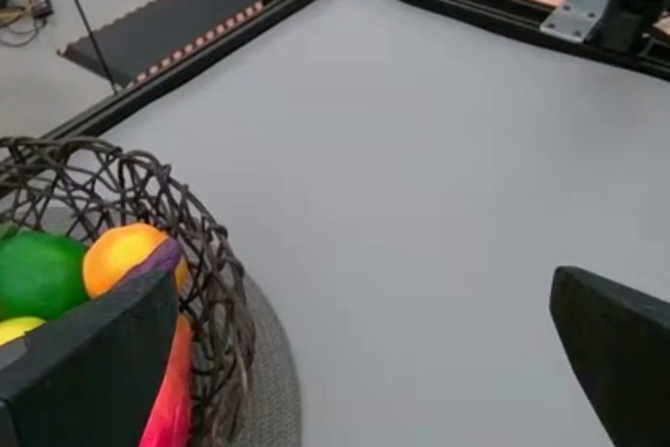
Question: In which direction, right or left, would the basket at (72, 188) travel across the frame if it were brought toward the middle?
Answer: right

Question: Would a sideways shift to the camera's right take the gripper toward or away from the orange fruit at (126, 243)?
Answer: away from

